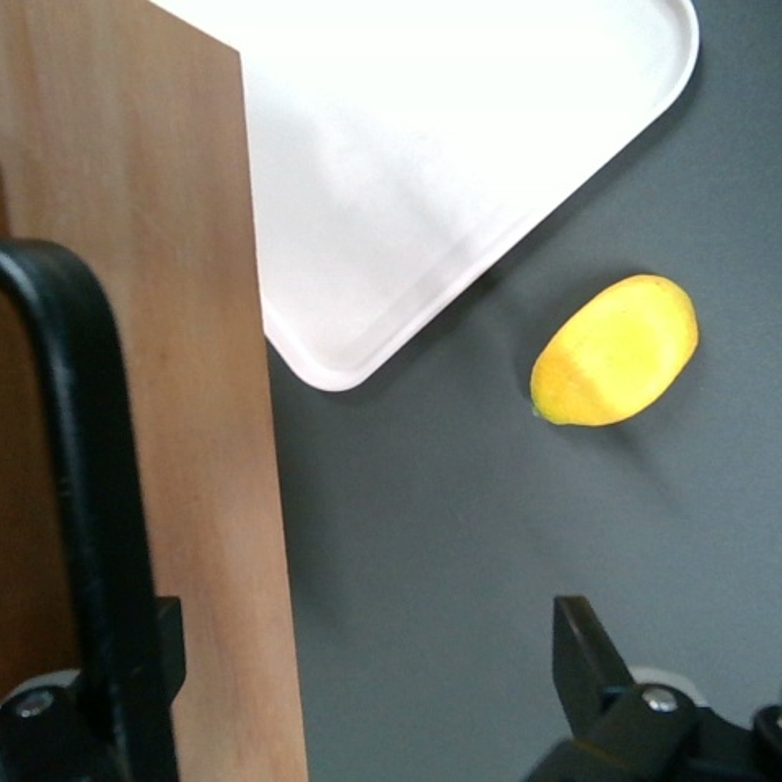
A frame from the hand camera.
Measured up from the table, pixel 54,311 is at 266 millimetres.
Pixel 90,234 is 221 millimetres above the table.
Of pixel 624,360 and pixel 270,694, pixel 624,360 is lower.
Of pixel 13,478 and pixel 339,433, pixel 339,433 is lower.
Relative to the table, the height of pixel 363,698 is 0 millimetres.
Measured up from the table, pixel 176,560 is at 213 millimetres.
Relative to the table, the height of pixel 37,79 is 229 millimetres.
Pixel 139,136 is 199 millimetres above the table.
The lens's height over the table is 336 millimetres.
